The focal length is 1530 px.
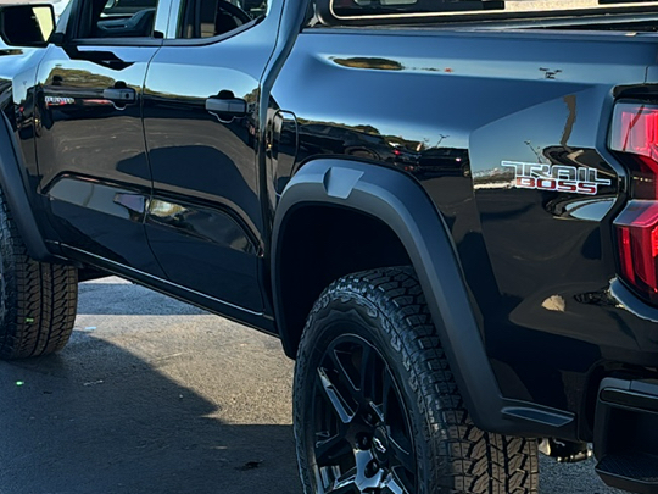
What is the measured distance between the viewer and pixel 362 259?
170 inches

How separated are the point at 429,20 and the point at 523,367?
5.19 ft

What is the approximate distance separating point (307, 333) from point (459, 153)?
2.77 ft

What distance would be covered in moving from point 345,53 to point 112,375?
110 inches

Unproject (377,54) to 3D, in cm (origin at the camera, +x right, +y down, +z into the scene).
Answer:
(13, -50, 399)

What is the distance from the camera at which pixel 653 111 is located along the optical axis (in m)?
3.05

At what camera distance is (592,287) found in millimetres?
3219

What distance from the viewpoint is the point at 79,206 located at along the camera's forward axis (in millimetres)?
5876

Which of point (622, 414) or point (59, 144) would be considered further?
point (59, 144)

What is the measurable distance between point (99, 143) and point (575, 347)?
2.77 meters

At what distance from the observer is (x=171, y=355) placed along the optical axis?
683 cm

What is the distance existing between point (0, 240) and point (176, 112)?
1783 millimetres

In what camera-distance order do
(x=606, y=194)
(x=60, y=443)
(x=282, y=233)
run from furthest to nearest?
(x=60, y=443)
(x=282, y=233)
(x=606, y=194)

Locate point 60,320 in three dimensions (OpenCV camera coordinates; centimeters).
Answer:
(-112, 31, 669)

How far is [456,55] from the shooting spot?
12.0ft

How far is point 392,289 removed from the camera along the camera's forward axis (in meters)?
3.87

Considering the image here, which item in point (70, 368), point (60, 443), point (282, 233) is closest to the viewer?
point (282, 233)

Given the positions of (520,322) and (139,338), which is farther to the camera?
(139,338)

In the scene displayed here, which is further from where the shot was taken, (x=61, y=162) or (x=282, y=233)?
(x=61, y=162)

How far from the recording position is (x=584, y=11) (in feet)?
16.3

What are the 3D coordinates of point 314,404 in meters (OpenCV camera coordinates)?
(-0.04, 0.43, 4.27)

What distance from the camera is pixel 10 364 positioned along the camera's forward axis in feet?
22.3

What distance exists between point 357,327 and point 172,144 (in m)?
1.41
